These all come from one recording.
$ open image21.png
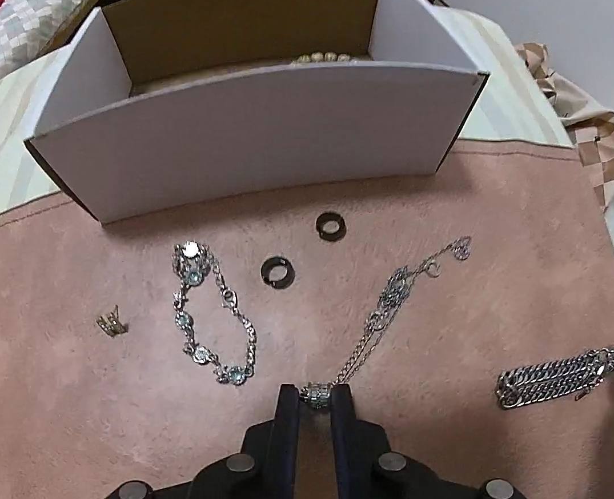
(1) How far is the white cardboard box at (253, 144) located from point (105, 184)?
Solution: approx. 68 mm
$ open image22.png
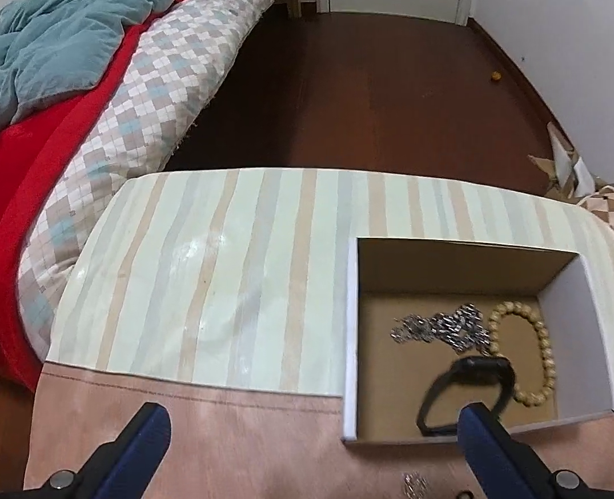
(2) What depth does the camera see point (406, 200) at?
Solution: approx. 324 mm
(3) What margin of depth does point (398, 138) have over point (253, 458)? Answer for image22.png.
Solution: approx. 861 mm
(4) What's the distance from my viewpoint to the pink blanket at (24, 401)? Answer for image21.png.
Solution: approx. 119 mm
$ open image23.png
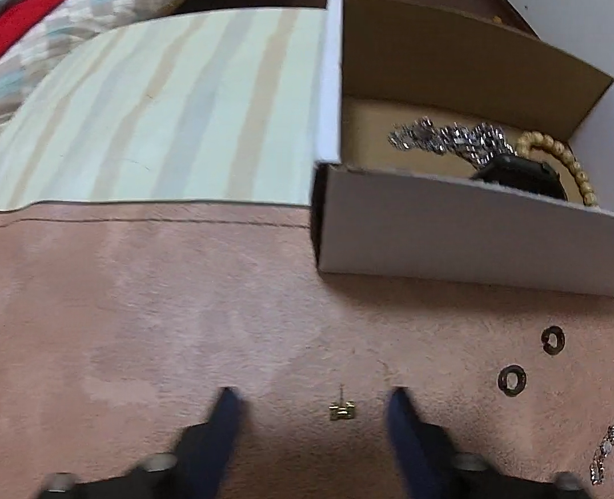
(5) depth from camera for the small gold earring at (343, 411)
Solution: approx. 122 mm
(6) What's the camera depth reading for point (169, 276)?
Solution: approx. 147 mm
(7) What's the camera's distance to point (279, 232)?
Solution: approx. 156 mm
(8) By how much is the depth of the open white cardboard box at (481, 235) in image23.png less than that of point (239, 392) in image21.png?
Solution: 23 mm
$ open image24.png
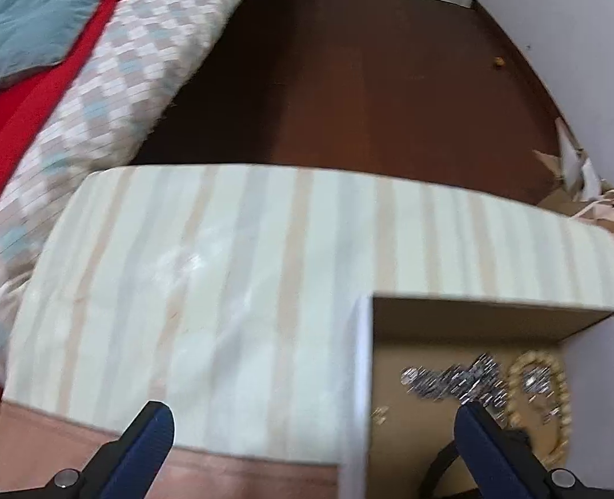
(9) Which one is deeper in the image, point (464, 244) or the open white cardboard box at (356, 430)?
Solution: point (464, 244)
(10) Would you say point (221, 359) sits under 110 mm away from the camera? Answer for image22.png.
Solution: no
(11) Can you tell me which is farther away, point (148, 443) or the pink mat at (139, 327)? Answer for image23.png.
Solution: the pink mat at (139, 327)
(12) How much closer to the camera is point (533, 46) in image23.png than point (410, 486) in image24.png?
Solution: 33 mm
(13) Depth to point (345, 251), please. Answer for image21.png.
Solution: approx. 156 mm
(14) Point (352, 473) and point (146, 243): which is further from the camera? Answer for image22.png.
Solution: point (146, 243)
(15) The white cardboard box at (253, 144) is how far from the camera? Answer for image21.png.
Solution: approx. 137 mm
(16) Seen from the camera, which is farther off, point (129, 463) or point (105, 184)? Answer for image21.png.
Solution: point (105, 184)
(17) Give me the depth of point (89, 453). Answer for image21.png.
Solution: approx. 112 mm
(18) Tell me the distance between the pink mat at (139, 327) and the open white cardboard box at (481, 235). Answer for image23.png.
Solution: approx. 139 mm
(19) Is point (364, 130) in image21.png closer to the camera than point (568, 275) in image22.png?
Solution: yes
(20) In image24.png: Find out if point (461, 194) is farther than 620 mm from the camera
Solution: no
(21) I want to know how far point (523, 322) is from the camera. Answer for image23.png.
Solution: approx. 138 mm
